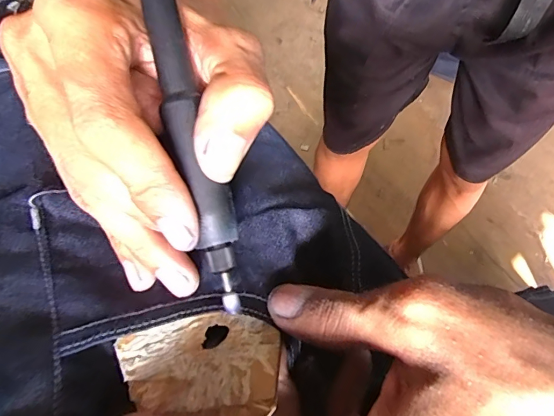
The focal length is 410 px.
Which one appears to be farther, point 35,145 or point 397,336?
point 35,145

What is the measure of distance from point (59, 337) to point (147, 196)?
0.072m

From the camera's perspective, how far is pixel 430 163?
52.35 inches

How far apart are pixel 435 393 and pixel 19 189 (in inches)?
8.13

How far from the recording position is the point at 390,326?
0.124m

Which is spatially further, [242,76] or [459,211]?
[459,211]

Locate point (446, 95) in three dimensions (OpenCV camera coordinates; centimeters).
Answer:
(58.4, -38.6, 135.5)

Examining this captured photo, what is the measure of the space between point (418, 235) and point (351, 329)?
81.4 centimetres

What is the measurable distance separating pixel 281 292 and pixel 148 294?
61 mm

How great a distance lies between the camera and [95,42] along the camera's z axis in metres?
0.147

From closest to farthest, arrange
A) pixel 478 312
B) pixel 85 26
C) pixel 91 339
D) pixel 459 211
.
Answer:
pixel 478 312
pixel 85 26
pixel 91 339
pixel 459 211

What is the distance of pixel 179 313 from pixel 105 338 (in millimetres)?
28

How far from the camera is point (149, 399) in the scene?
0.161 m

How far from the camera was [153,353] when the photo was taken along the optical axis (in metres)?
0.172

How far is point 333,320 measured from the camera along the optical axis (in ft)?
0.477

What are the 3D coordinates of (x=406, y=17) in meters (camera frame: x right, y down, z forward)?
(0.143, -0.208, 0.438)

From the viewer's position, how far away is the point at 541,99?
0.457 m

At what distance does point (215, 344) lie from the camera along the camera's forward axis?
17.2cm

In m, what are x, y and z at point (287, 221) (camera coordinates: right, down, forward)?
(0.006, 0.006, 0.192)

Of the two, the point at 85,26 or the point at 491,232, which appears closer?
the point at 85,26

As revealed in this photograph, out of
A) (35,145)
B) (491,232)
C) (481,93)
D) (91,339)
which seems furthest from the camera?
(491,232)

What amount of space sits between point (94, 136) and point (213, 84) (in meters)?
0.043

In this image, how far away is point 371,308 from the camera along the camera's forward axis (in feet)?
0.433
